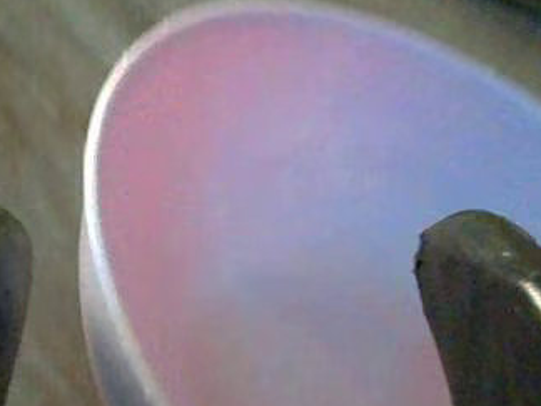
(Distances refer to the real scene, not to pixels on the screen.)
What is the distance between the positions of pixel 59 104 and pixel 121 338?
0.408 ft

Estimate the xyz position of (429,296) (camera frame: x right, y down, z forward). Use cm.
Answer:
(2.3, 1.4, 10.6)

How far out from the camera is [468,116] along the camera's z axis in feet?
0.585

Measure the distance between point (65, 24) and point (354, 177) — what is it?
0.121m

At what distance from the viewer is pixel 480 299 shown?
0.088 metres

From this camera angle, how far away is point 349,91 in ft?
0.555

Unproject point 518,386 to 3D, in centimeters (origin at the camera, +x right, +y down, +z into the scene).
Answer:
(2.7, 2.0, 7.9)

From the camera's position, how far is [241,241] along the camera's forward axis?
0.165 m

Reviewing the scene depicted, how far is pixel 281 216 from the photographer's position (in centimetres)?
17.0

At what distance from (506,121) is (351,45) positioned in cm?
4.6

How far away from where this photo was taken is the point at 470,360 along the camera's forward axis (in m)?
0.093

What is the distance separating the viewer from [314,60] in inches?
6.32

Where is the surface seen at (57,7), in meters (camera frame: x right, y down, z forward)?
(-0.076, -0.070, 0.235)

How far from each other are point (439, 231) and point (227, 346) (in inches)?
2.82

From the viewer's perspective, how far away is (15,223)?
94 millimetres

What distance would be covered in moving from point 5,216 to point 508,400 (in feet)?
0.222

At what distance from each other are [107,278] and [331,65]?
0.089m

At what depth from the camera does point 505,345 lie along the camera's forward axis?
8.1 cm
